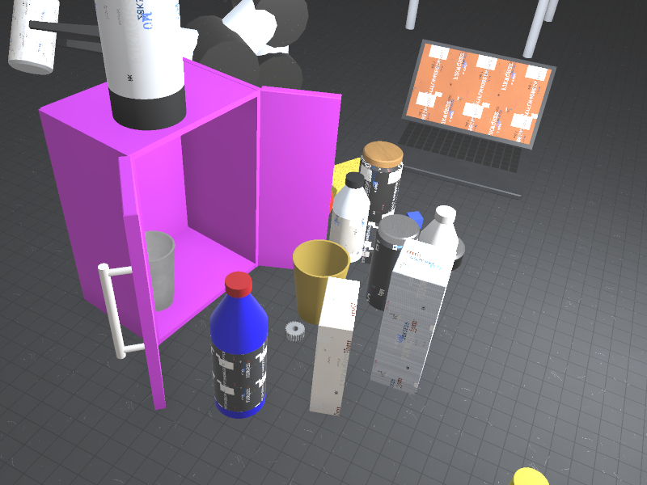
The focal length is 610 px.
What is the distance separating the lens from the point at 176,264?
99.8 cm

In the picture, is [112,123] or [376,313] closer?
[112,123]

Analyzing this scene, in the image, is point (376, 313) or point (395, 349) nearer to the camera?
point (395, 349)

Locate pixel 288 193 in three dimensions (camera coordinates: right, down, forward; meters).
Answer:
(-0.053, -0.074, 0.924)

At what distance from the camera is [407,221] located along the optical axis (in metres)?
0.900

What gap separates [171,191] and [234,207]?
0.114 metres

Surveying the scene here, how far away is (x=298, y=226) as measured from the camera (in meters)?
0.963

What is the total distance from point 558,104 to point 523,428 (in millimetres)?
1056

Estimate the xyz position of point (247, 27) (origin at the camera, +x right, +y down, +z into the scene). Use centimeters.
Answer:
(-13.0, -37.0, 104.3)

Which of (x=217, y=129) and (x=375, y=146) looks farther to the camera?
(x=375, y=146)

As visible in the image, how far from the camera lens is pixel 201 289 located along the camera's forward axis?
95.9cm

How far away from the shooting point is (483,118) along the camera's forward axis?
4.594ft

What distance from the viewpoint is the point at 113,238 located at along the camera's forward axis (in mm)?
783

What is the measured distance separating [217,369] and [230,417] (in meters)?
0.090

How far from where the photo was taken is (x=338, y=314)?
720 millimetres

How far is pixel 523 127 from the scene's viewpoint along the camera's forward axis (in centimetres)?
138.0

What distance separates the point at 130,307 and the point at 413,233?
1.365ft

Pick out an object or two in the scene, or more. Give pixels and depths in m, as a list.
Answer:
- bottle [350,216]: 0.984 m
- gear [294,331]: 0.900 m
- jar [387,255]: 0.889 m
- cup [316,263]: 0.937 m
